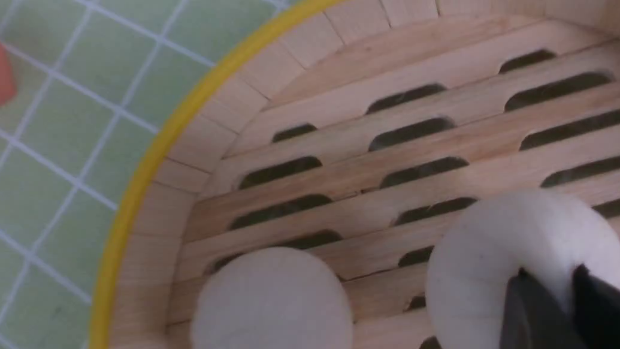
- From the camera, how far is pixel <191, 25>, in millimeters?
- About 290 mm from the camera.
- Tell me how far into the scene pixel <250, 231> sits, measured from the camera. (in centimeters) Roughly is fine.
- 21 cm, roughly.
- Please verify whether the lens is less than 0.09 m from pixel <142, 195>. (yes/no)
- No.
